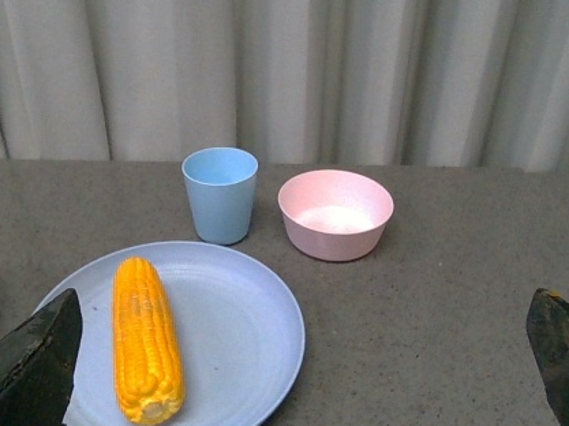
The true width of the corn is five centimetres.
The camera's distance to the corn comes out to thirty-seven centimetres.
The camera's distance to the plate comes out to forty-eight centimetres.
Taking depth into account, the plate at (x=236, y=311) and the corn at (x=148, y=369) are twelve centimetres apart.
